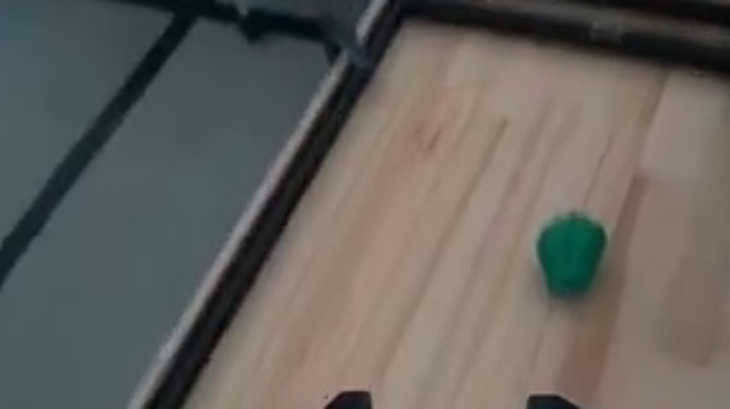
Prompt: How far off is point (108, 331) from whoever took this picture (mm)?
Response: 1658 mm

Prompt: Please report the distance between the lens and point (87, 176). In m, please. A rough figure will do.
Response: 1.93 m

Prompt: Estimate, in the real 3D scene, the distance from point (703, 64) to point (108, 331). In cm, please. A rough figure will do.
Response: 130 cm

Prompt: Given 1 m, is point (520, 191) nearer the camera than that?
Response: yes

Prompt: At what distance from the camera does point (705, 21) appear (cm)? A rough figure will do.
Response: 74 cm

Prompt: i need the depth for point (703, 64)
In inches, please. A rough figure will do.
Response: 28 in

